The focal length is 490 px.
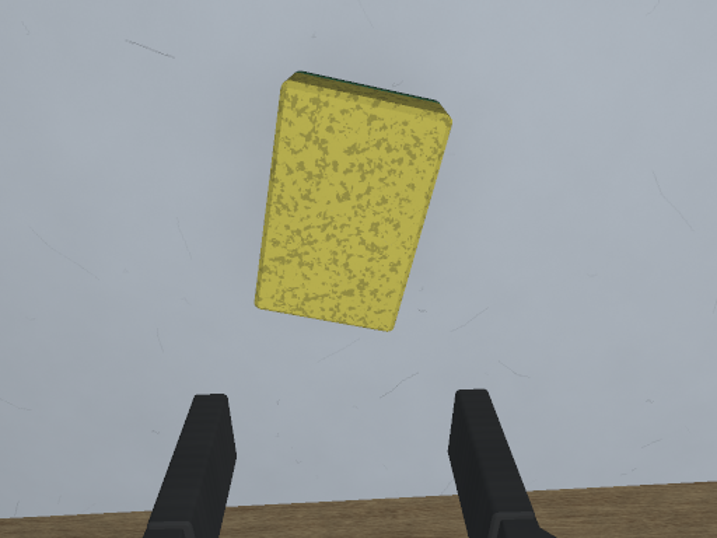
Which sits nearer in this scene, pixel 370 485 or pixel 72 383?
pixel 72 383

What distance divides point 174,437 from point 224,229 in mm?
134

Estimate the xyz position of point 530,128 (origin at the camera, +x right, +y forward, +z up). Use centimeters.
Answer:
(6.8, 19.4, 5.5)

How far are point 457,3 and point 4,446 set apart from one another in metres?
0.324

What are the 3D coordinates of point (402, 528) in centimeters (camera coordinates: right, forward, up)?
(13.0, 145.3, -76.5)

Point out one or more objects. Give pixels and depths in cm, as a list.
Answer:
- sponge (346, 199): 17.5 cm

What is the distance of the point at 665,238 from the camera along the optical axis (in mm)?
215

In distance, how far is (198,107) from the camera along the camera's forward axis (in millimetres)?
193

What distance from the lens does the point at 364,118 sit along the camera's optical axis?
162 mm

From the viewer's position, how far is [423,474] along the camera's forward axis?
286mm

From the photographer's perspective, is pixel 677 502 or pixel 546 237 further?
pixel 677 502

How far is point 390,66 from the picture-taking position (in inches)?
7.27

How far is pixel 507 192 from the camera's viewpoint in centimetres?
20.7

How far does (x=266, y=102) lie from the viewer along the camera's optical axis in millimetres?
191

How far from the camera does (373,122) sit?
162 mm

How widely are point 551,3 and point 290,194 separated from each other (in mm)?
114

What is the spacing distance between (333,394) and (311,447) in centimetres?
4.1

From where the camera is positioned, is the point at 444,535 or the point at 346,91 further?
the point at 444,535
